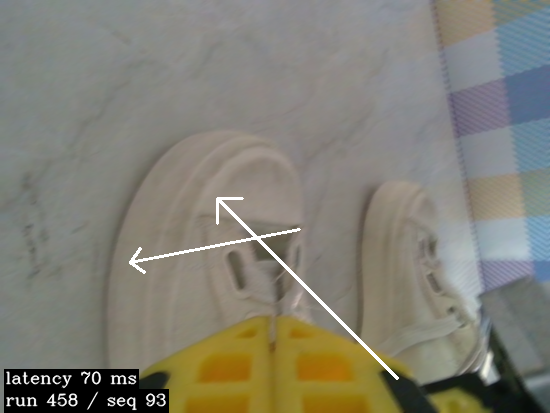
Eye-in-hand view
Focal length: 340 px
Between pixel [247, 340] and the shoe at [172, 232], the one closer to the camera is pixel [247, 340].
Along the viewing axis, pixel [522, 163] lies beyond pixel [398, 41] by sixteen centimetres.
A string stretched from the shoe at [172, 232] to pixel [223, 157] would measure four centimetres.
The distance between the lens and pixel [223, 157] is sixteen centimetres.
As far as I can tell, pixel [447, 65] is sixty-five centimetres from the camera.
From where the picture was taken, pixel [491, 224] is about sixty-seven centimetres away.
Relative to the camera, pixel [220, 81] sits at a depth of twenty-two centimetres.
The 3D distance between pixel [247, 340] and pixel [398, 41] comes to forty-nine centimetres.
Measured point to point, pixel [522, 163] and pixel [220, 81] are sixty-four centimetres apart.
